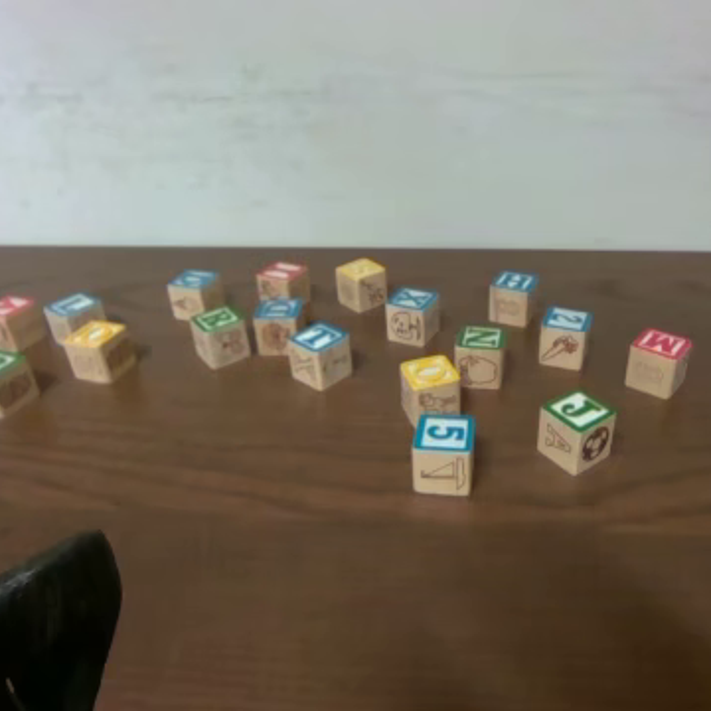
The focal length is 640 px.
How far to the side of the end effector does the red-lettered cube lie, in mm? Answer in a sentence. Answer: For the fingers to line up with the red-lettered cube, the hand should shift 139 mm right.
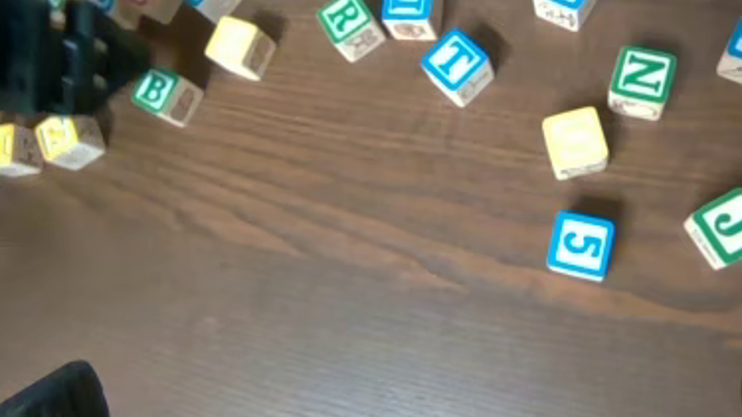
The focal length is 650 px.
How far to the side of the end effector does the plain yellow cube at x=242, y=46 lie, in mm? Answer in a sentence. Answer: For the fingers to line up with the plain yellow cube at x=242, y=46, the hand should shift 109 mm left.
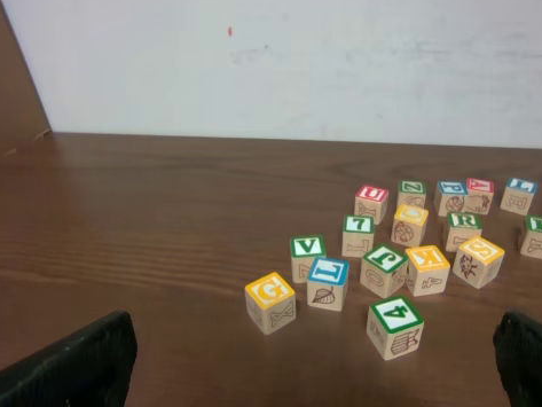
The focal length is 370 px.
How far to the side of the end effector does the blue-lettered cube lie, in mm? Answer in a sentence. Answer: For the fingers to line up with the blue-lettered cube, the hand should shift 13 mm right.
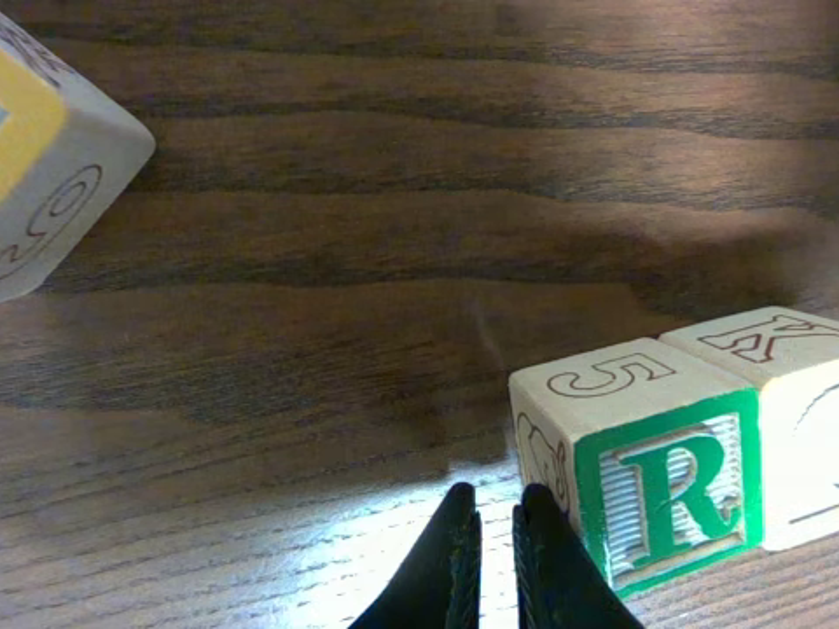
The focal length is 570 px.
How far to the side of the end effector does the yellow-edged cube at x=2, y=158 lie, in mm? Answer in a sentence. Answer: For the fingers to line up with the yellow-edged cube at x=2, y=158, the hand should shift 45 mm left.
